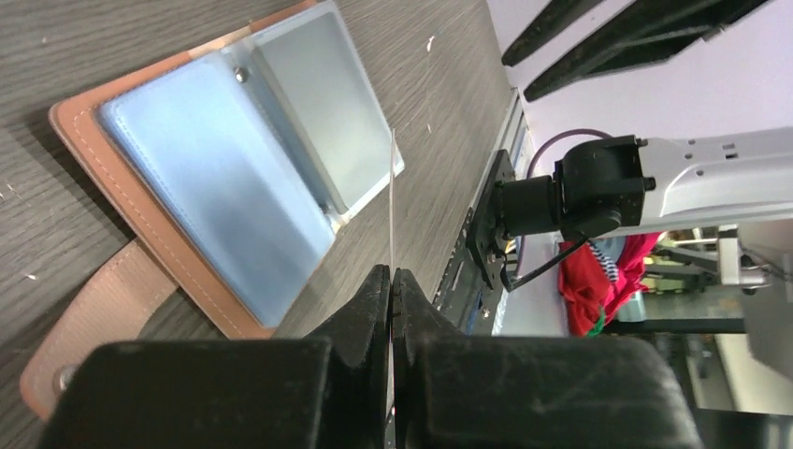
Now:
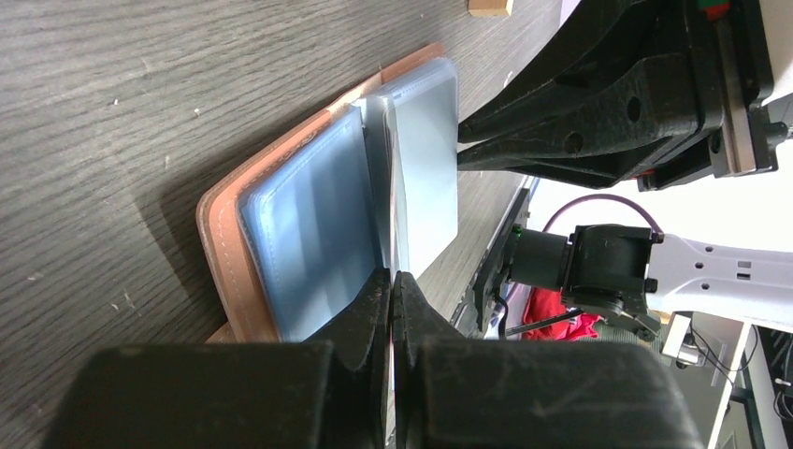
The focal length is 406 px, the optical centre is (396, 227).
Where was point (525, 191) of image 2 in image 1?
[501, 152]
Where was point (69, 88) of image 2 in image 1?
out of view
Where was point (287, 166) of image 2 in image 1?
[149, 83]
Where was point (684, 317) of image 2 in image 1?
[728, 239]
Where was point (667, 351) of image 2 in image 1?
[726, 280]
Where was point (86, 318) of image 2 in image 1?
out of view
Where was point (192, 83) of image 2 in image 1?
[31, 17]
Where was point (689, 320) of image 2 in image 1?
[736, 240]
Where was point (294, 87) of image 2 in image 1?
[150, 30]
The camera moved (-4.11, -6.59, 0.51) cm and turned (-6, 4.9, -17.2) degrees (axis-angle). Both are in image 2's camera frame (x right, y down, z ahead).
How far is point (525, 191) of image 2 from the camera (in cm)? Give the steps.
Match in image 1: (501, 152)
Lens distortion: small
With the camera's turn undone = (501, 152) rotated by (6, -4.9, 17.2) degrees = (491, 139)
Parallax in y = 139 - 191 = -52 px
Pixels from centre = 139 - 227 = -88 px
Depth = (focal length * move down - pixels from centre * move ahead) / parallax = (406 * (-6.59) - (-88) * 0.51) / (-52) = (-2675.54 - (-44.88)) / (-52) = -2630.66 / (-52) = 50.6 cm
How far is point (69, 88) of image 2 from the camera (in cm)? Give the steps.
Match in image 1: out of view, so can't triangulate
Depth by eye ≈ 7.1 cm
